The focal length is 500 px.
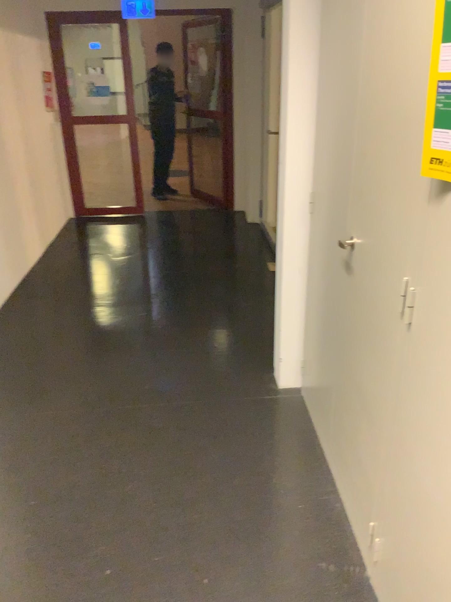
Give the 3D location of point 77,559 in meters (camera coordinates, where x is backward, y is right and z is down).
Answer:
(-1.64, -0.48, 0.87)

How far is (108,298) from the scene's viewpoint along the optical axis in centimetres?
363

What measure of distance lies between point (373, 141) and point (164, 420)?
1521 millimetres

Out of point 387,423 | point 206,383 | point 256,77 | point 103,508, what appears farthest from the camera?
point 256,77

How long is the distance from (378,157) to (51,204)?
13.9ft

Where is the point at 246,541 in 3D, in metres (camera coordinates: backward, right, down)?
(-1.69, 0.08, 0.83)

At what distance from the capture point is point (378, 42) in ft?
4.31

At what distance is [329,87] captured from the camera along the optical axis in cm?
168

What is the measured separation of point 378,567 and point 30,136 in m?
4.25

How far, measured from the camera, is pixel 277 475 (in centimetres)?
196

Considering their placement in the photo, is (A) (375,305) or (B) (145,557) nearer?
(A) (375,305)

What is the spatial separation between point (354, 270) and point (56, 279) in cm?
300

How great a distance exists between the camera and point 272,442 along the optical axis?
7.02 ft

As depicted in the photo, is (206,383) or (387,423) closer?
(387,423)

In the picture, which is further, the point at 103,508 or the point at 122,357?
the point at 122,357

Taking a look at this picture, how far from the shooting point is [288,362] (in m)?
2.45

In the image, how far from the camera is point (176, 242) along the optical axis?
4855mm

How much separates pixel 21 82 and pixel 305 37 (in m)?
3.03

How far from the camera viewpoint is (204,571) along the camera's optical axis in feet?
5.22

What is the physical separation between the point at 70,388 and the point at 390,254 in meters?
1.85

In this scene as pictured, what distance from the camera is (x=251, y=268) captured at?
417 centimetres

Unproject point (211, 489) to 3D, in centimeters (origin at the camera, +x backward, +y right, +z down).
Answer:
(-191, -5, 74)

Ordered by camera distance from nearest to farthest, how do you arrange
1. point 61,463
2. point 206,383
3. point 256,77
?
1. point 61,463
2. point 206,383
3. point 256,77
